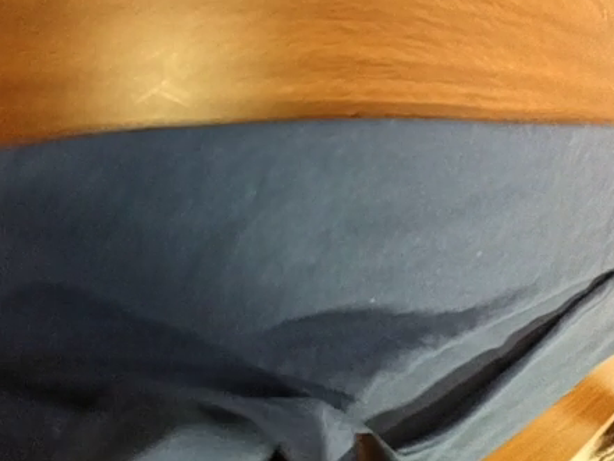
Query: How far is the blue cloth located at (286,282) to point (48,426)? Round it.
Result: Approximately 0.09 m.
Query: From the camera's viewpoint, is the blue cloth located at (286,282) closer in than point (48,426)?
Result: no
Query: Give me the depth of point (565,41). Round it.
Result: Maybe 0.22 m.
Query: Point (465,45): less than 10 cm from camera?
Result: no
